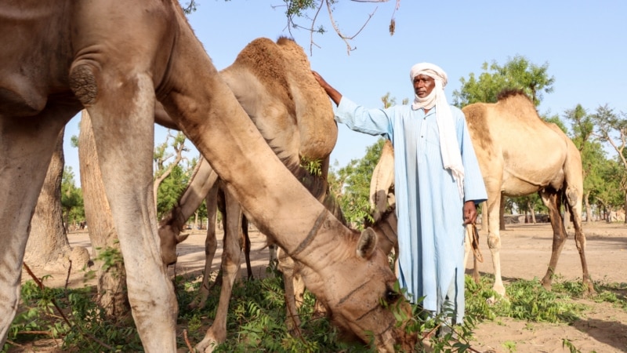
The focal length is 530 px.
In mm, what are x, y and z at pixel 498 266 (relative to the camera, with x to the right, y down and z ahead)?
(2629, 1278, 7484)

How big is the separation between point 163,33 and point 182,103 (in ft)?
1.26

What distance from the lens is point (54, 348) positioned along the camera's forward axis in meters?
4.41

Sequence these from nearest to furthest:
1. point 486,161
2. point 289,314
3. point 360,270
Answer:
point 360,270
point 289,314
point 486,161

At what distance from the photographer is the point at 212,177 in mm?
5766

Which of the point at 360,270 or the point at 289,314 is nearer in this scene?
the point at 360,270

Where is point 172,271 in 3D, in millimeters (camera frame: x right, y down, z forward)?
(-2731, 1849, 10203)

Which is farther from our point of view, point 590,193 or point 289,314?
point 590,193

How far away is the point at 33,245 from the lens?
9.66 metres

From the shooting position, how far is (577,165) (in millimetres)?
9562

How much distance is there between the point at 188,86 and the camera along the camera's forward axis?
279 centimetres

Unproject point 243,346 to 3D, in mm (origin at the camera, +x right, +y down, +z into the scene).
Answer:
(-519, 1256, 3891)

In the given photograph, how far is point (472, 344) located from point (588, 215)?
176 ft

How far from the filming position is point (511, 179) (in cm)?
879

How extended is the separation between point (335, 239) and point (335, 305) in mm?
359

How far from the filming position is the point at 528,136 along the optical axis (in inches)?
349

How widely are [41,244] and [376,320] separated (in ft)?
28.7

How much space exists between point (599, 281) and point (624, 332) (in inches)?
148

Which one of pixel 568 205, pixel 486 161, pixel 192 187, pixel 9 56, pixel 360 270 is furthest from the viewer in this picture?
pixel 568 205

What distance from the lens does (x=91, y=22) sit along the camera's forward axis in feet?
7.99

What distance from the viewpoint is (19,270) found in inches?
114

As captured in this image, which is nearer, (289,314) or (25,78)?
(25,78)

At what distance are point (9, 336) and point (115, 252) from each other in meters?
1.40
